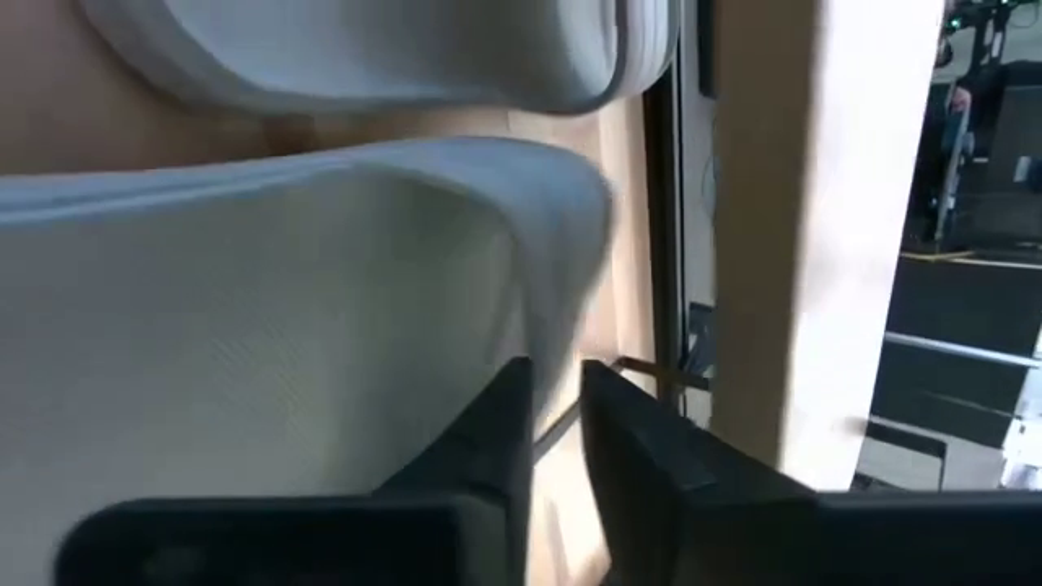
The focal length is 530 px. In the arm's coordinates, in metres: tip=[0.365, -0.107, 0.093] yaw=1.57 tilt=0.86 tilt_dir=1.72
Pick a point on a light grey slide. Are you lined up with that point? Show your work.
Light grey slide: at (254, 56)
Spot straight below the gripper: (315, 296)
Error right in the picture ≈ -0.025 m
Error up in the picture ≈ 0.067 m
Picture right, in the arm's axes = (cos(yaw), sin(yaw)) = (cos(1.57), sin(1.57)) = (0.001, 1.000)
Picture up, in the arm's axes = (-sin(yaw), cos(yaw)) = (-1.000, 0.001)
Move = error right × picture right + error up × picture up = -0.025 × (0.001, 1.000) + 0.067 × (-1.000, 0.001) = (-0.067, -0.025) m
Target = tip + move = (0.365, -0.107) + (-0.067, -0.025) = (0.298, -0.132) m
Length of the move = √((-0.067)² + (-0.025)²) = 0.072 m
Lined up (within 0.02 m)? 0.072 ≥ 0.02, so no
